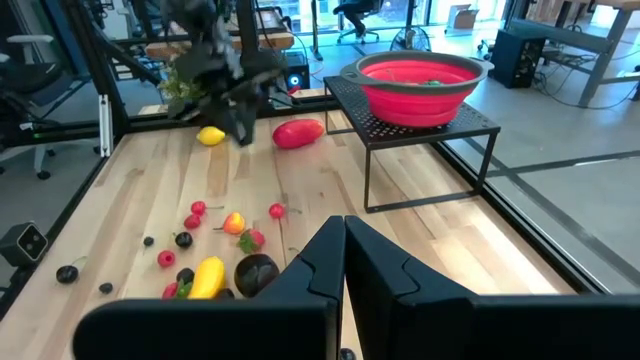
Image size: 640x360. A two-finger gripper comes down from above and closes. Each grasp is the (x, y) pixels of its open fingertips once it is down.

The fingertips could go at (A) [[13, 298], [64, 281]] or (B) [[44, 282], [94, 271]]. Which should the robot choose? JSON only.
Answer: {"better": "B", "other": "finger_hits_object"}

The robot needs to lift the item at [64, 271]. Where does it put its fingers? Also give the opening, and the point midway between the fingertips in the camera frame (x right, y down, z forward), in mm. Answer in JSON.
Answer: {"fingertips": [[51, 288], [87, 267]], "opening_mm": 46, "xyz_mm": [-346, 136, 451]}

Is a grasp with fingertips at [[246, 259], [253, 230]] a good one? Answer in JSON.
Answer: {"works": true}

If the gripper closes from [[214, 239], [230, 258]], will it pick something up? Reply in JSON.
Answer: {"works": false, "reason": "misses"}

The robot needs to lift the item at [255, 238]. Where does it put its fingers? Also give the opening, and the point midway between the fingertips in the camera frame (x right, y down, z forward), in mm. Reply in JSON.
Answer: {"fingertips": [[233, 244], [270, 245]], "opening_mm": 57, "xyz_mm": [-98, 98, 488]}

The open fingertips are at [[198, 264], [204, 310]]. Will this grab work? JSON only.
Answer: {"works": true}

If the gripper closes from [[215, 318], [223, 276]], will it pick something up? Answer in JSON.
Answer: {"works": false, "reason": "finger_hits_object"}

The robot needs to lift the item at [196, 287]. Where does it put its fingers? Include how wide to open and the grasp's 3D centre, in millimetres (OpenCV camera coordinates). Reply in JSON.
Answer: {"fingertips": [[195, 312], [227, 260]], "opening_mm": 85, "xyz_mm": [-138, 138, 430]}

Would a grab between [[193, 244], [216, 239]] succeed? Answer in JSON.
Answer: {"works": false, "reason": "finger_hits_object"}

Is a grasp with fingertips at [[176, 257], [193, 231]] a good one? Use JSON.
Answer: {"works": true}

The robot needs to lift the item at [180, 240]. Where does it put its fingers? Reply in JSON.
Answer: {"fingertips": [[170, 249], [199, 238]]}

